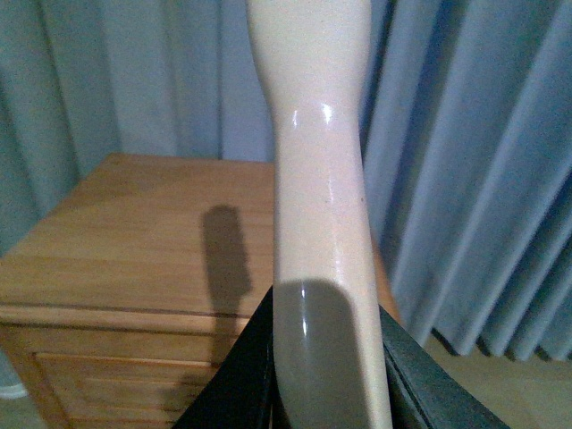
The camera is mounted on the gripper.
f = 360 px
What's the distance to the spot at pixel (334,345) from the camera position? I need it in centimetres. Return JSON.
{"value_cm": 7.0}
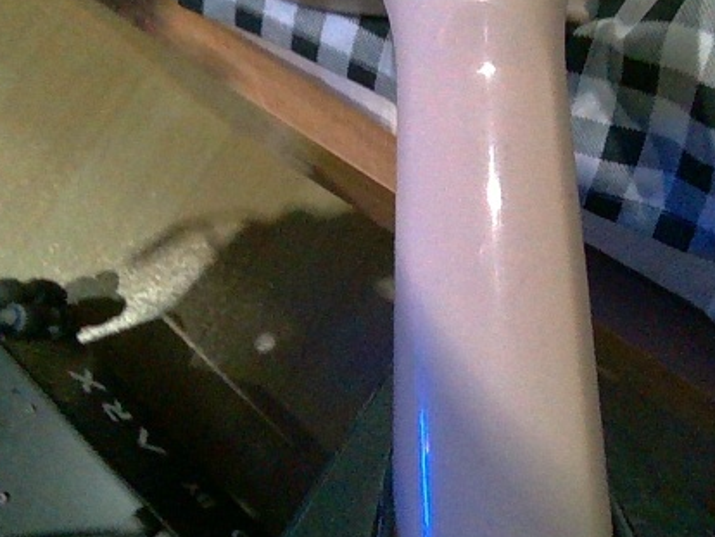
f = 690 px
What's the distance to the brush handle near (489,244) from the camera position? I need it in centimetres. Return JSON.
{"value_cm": 7.7}
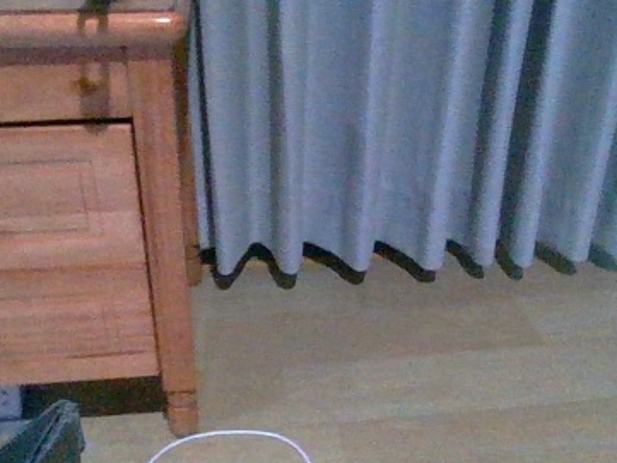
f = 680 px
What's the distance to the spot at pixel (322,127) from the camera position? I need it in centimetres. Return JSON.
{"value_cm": 95.4}
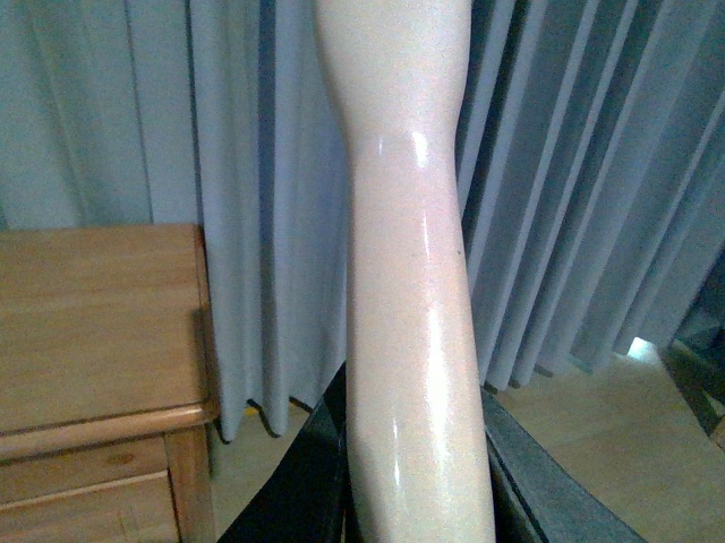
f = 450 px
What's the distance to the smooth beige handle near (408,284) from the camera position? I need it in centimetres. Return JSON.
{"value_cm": 7.8}
